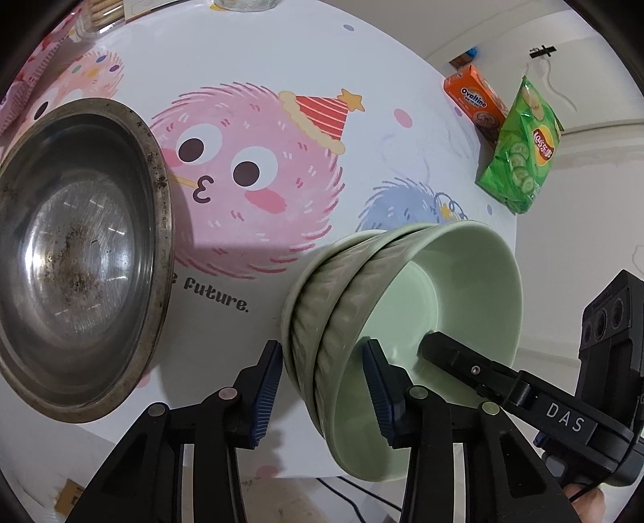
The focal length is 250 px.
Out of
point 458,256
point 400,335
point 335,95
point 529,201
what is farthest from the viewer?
point 529,201

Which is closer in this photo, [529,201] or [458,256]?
[458,256]

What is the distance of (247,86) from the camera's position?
5.84 inches

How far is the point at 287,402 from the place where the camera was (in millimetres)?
173

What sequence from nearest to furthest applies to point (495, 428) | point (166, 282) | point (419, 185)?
point (495, 428), point (166, 282), point (419, 185)

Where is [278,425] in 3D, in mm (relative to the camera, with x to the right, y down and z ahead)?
(-35, 114, 170)

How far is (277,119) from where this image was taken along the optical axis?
0.161 meters

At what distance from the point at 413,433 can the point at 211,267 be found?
5.66 inches

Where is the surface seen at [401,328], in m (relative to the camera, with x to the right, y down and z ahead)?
(0.044, 0.027, 0.134)

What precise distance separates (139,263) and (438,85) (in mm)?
397

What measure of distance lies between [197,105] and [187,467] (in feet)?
0.943

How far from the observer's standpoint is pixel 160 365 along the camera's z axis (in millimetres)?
135

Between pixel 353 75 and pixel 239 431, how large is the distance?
28.7cm

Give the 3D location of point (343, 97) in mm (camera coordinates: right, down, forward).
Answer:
(19, -169, 182)

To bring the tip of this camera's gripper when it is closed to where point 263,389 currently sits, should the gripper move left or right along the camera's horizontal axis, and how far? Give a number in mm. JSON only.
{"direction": "left", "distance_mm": 21}

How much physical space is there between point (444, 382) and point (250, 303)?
136 millimetres

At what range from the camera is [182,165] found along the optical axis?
136mm

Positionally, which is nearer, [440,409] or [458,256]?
[440,409]

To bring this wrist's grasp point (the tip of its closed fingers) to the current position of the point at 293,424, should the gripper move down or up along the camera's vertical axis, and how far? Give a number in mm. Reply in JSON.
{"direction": "down", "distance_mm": 81}

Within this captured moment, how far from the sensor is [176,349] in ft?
0.460

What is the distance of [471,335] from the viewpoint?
13.2cm

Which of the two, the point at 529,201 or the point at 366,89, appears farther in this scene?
the point at 529,201

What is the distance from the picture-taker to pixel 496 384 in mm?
90

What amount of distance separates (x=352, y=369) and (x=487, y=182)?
28.9cm

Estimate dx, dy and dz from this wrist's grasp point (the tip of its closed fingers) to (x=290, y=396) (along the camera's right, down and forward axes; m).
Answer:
(-0.024, 0.054, 0.043)

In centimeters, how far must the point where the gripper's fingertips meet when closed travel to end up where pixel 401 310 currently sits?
4.7

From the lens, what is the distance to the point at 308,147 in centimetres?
17.2
